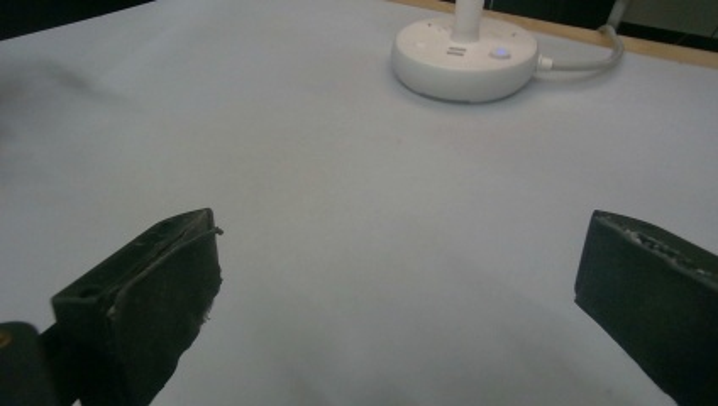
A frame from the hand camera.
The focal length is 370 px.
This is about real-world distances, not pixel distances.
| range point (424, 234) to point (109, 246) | 16.9 cm. |
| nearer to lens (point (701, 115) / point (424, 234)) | Point (424, 234). |
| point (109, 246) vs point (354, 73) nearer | Point (109, 246). |
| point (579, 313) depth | 16.0 cm. |
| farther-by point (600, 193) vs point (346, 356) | 6.1 cm. |
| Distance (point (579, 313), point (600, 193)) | 8.7 cm. |
